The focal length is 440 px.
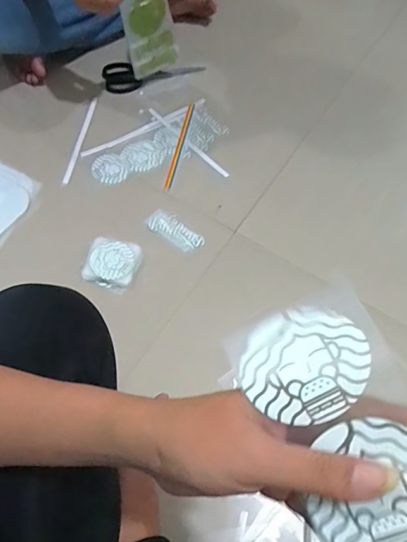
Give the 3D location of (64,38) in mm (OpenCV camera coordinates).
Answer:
(-269, -443, 912)

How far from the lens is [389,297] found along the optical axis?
2.376ft

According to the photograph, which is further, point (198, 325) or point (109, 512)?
point (198, 325)

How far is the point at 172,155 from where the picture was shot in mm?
851

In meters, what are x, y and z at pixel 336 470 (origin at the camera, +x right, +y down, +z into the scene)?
(0.064, 0.096, 0.200)

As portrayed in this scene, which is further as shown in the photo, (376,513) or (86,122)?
(86,122)

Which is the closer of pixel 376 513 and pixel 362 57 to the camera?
pixel 376 513

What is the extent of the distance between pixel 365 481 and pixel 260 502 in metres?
0.400

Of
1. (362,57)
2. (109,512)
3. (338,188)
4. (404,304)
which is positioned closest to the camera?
(109,512)

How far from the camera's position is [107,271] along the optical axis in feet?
2.270

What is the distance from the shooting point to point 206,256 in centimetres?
72.1

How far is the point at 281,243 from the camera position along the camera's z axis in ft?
2.430

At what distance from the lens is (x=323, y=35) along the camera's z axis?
1139 millimetres

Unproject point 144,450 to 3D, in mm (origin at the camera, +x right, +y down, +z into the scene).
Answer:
(-34, 104, 242)

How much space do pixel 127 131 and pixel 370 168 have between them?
1.520 ft

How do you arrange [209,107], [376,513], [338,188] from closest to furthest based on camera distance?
[376,513] < [338,188] < [209,107]

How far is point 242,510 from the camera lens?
536 mm

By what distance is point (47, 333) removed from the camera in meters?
0.414

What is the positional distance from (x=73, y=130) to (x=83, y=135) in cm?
5.6

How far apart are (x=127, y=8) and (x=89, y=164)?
252 mm

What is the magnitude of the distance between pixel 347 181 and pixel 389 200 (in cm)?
8.3

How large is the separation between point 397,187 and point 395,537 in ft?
2.422

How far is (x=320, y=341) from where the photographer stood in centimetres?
23.6
